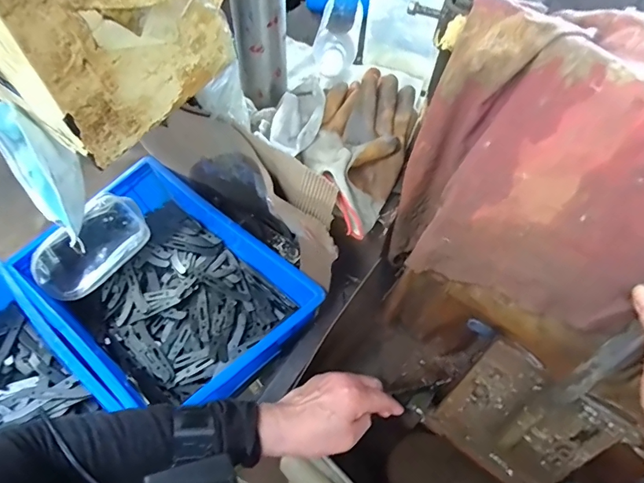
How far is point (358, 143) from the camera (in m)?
0.493
